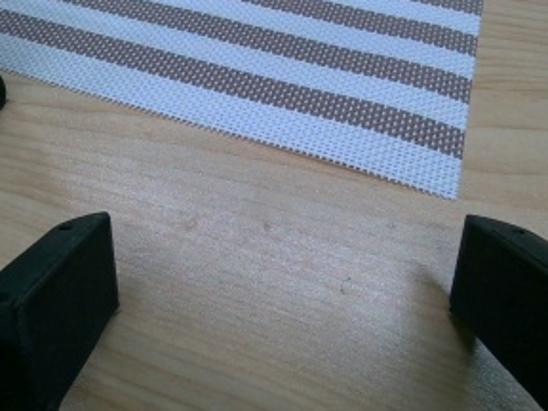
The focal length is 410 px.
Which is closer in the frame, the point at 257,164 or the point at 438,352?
the point at 438,352

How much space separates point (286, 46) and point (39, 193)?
0.093 metres

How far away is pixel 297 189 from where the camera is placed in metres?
0.117

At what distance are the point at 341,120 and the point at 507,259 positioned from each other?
0.215 feet

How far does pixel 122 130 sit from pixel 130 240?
37 mm

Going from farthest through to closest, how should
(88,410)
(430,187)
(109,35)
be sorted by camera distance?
1. (109,35)
2. (430,187)
3. (88,410)

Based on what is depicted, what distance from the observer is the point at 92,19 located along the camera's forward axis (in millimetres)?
146

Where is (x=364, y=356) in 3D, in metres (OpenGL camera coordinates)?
(0.021, -0.035, -0.096)

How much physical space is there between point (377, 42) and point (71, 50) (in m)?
0.106

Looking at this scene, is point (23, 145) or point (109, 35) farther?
point (109, 35)

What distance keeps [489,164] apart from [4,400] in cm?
12.9

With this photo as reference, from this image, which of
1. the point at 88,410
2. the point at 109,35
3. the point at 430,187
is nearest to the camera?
the point at 88,410

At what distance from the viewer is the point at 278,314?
9.9 cm

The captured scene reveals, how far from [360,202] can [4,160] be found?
104 millimetres

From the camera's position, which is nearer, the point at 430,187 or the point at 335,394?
the point at 335,394

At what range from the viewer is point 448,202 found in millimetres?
117

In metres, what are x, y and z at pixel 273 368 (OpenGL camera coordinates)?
(0.000, -0.037, -0.093)

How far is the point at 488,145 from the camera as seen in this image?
12.8 centimetres

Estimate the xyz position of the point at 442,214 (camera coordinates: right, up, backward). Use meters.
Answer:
(0.046, -0.002, -0.115)

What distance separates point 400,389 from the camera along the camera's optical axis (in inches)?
3.65

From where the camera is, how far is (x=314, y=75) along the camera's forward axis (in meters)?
0.137

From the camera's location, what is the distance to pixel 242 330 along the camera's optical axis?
97mm

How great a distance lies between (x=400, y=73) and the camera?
0.458 ft
